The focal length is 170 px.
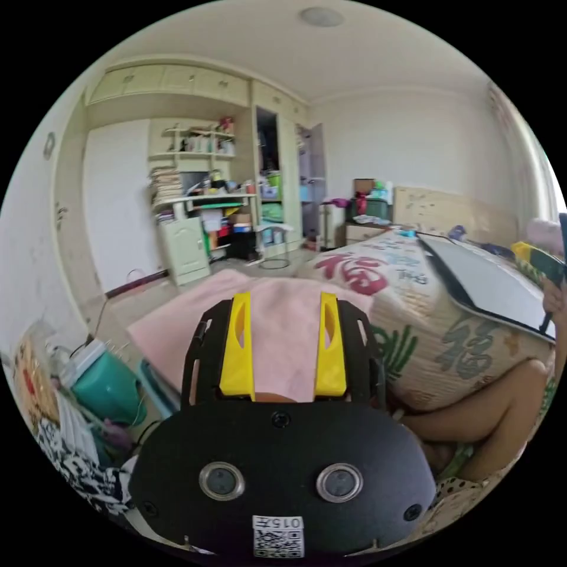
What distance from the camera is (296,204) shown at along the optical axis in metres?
2.690

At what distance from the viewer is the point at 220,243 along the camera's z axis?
2.241m

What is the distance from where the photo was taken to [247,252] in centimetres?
222.7

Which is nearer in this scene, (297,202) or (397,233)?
(397,233)

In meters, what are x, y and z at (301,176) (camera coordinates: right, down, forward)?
(0.317, -2.198, 2.783)

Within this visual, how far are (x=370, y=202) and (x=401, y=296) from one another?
2357 mm

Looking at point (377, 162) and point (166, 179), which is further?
point (377, 162)

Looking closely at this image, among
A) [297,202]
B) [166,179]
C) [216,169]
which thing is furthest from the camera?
[297,202]

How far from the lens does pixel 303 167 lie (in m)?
2.704

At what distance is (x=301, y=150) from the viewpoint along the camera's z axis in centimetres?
253.4

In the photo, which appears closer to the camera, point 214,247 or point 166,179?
point 166,179

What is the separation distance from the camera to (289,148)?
2.172 meters

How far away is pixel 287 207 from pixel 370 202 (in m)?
1.317

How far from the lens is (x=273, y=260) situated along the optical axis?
2.440 m

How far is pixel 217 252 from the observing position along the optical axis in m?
2.274

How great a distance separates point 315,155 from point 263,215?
5.484 feet

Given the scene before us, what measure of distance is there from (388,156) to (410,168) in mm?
385

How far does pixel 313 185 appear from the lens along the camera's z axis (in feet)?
9.291

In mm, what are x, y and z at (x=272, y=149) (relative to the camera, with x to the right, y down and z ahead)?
(-201, -2234, 2095)

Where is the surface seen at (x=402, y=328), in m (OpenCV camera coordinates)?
(0.261, 0.086, 0.310)

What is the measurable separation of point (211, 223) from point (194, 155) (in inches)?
42.93

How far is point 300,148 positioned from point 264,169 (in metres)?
1.078

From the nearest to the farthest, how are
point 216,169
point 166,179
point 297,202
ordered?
point 166,179, point 216,169, point 297,202
